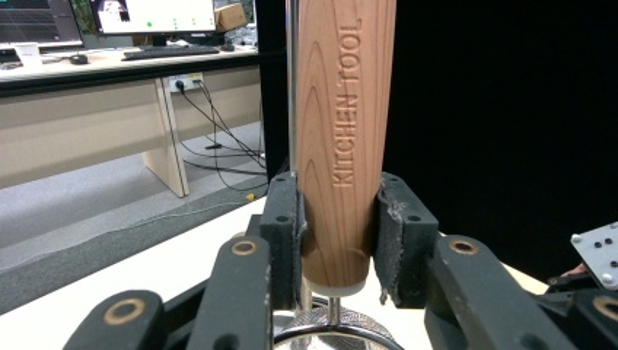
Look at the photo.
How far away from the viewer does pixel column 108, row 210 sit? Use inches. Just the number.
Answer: 67.0
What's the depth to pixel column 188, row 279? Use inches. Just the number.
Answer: 17.3
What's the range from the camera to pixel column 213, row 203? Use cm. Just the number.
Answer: 178.9
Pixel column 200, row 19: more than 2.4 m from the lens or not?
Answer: No
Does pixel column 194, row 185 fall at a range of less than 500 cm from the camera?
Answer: Yes
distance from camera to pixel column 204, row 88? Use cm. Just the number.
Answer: 164.8
